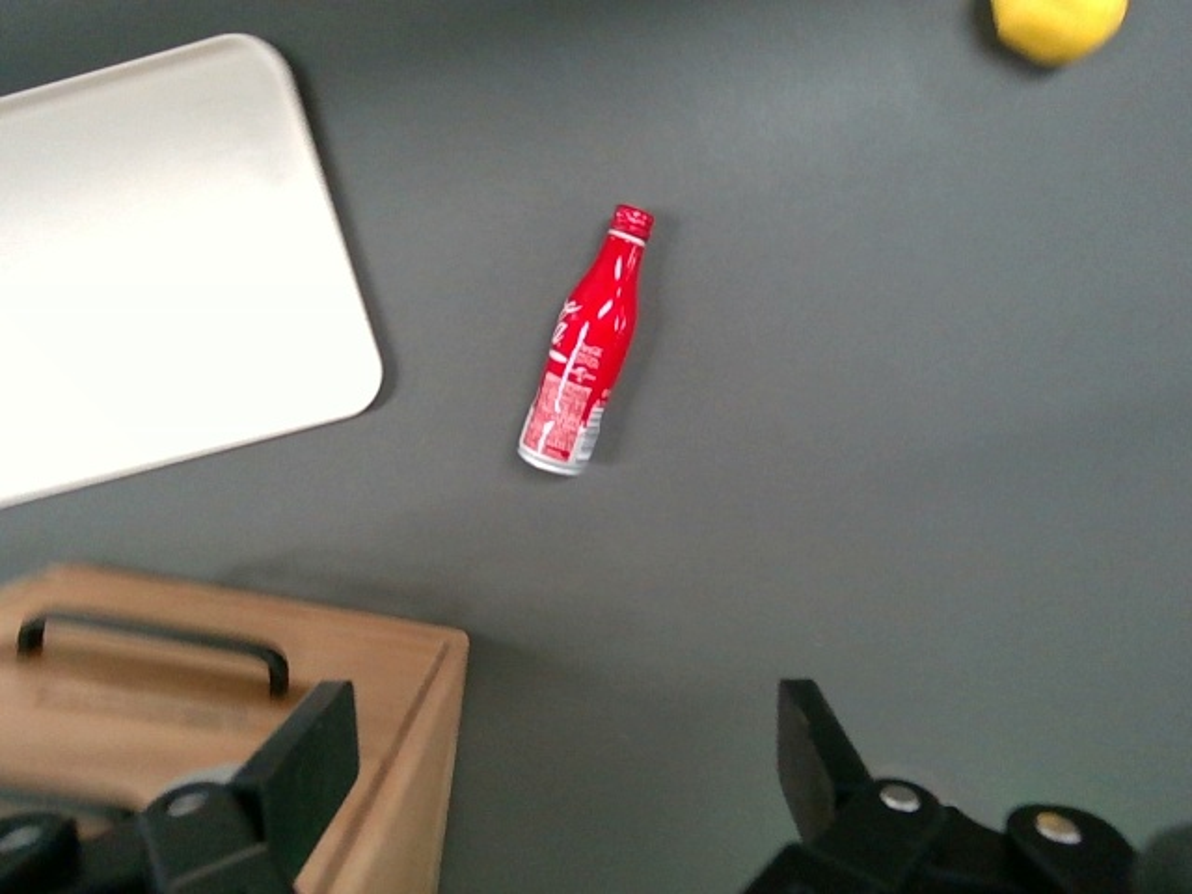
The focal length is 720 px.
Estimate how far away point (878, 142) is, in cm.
50.2
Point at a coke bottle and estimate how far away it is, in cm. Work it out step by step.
Position in the image: (593, 330)
Edge pixels: (547, 471), (635, 207)
Span in the image = √((635 - 547)² + (471 - 207)²) = 278 px
Actual span ≈ 19.3 cm
Depth = focal length · actual span / span in the image = 720 · 19.3 / 278 = 50.0 cm
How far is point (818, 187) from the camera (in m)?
0.509
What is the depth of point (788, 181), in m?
0.508
